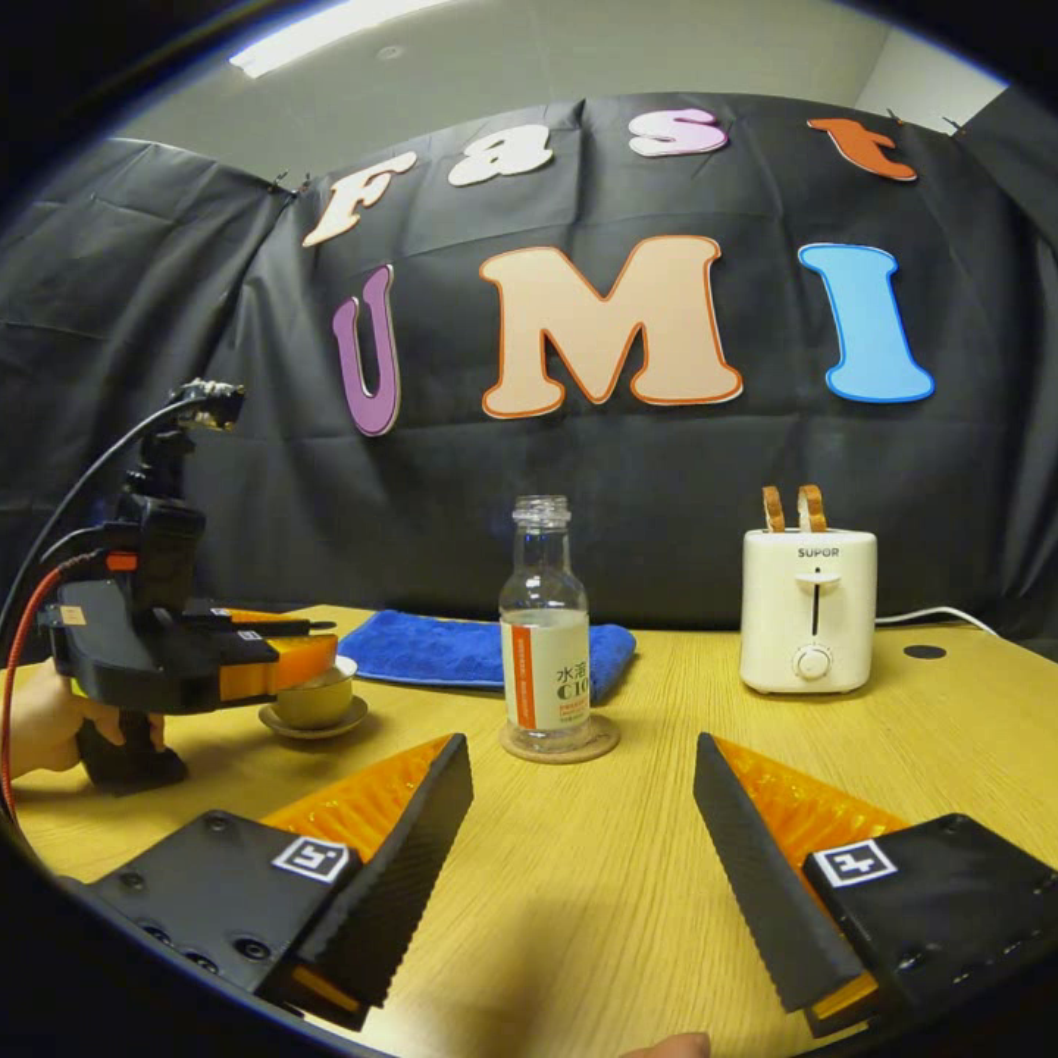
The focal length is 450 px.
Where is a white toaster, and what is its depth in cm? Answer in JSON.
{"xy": [808, 570], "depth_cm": 36.9}
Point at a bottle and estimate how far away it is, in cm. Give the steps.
Pixel: (541, 597)
Endpoints: (500, 626), (588, 621)
Apparent size = √((588 - 500)² + (626 - 621)²) = 88 px
True size ≈ 6.0 cm
Distance from the camera = focal length · true size / apparent size = 450 · 6.0 / 88 = 30.7 cm
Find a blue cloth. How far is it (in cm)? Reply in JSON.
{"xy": [410, 648], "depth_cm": 46.5}
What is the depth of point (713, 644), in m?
0.552
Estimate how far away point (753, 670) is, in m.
0.389
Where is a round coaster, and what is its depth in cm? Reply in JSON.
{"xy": [606, 736], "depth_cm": 31.5}
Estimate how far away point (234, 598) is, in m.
0.684
